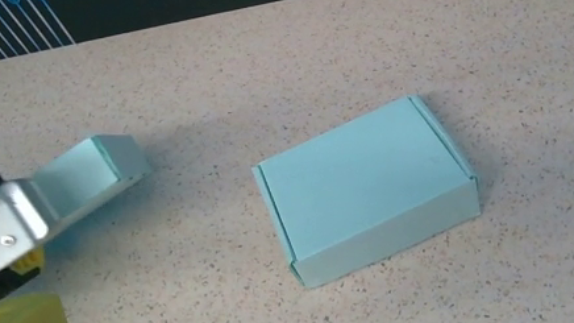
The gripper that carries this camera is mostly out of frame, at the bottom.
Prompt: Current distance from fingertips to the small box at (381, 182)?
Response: 12.1 inches

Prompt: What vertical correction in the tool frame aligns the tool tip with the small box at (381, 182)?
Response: 5.5 inches down

